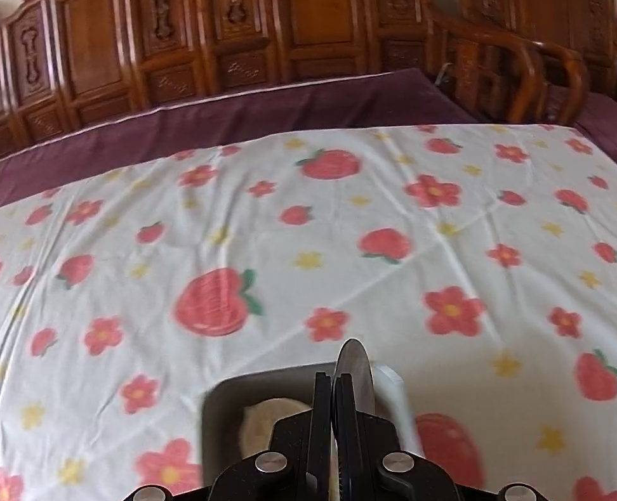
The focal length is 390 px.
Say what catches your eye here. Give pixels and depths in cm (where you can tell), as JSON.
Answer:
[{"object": "grey utensil box", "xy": [233, 396], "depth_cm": 22.8}, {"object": "steel spoon", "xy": [355, 374]}]

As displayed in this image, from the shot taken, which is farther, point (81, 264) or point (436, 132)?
point (436, 132)

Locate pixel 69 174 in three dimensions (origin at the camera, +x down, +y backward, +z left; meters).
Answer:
(-0.202, -0.826, 0.592)

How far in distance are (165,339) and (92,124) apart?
1.060m

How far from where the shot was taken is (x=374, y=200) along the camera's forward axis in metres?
0.434

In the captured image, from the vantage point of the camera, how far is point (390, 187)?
0.452 metres

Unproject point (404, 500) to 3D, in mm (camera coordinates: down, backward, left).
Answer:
(51, -66, -19)

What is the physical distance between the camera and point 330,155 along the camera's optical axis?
51.6cm

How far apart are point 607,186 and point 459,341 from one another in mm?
395

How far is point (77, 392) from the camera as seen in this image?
27.9cm

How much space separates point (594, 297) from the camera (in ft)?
1.009

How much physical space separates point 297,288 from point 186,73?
0.971m

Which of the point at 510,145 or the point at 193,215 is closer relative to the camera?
the point at 193,215

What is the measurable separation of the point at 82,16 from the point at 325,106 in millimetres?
840

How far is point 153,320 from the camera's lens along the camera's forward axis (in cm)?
33.2

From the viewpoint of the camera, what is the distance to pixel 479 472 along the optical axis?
0.211 metres

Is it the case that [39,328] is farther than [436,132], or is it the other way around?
[436,132]

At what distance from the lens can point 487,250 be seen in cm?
36.5
